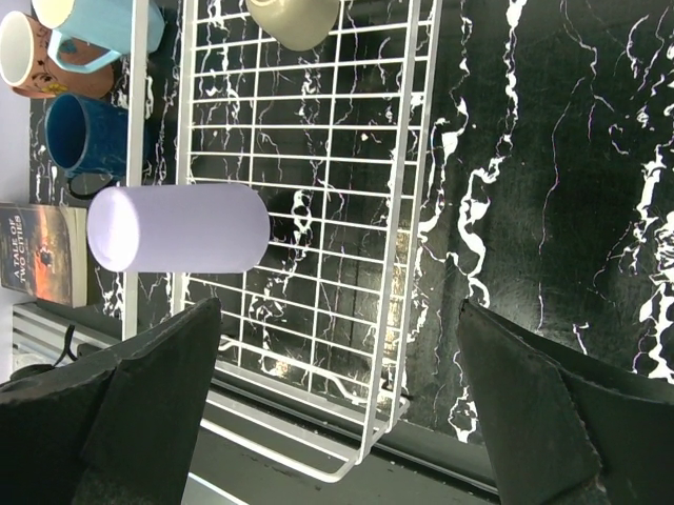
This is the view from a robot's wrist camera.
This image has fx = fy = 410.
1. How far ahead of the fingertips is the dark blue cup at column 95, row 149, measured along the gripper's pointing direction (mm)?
308 millimeters
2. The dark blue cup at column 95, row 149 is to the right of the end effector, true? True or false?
false
